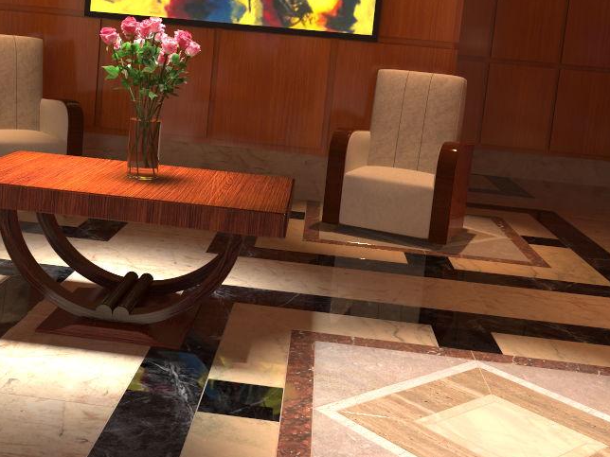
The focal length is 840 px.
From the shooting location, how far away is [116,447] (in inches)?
87.7

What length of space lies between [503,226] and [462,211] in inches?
25.7

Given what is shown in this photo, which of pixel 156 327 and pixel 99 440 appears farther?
pixel 156 327

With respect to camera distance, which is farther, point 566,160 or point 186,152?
point 566,160

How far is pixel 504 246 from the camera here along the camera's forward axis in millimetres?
5074

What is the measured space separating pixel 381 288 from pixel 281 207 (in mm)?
1254

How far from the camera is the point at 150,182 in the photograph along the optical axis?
302 centimetres

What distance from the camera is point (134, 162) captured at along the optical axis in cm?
303

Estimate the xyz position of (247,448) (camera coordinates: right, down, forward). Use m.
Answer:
(-0.16, 0.58, 2.31)

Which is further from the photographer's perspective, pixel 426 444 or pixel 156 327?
pixel 156 327

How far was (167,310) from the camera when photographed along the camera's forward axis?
2949 mm

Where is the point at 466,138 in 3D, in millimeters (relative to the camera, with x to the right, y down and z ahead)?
(1496, -841, 7894)

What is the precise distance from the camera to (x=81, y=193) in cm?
272

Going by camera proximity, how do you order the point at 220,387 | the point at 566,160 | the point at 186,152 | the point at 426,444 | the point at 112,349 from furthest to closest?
the point at 566,160 > the point at 186,152 > the point at 112,349 > the point at 220,387 > the point at 426,444

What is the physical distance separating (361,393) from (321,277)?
128 cm

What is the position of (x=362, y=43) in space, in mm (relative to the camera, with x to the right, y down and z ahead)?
(387, -1246, 5592)

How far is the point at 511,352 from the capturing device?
3.29m

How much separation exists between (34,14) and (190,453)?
424cm

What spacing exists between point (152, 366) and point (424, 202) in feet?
7.84

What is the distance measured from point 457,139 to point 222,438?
10.5 ft

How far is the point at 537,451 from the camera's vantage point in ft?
8.22

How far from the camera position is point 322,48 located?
221 inches

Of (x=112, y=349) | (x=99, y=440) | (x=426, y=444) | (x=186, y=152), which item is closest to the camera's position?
(x=99, y=440)
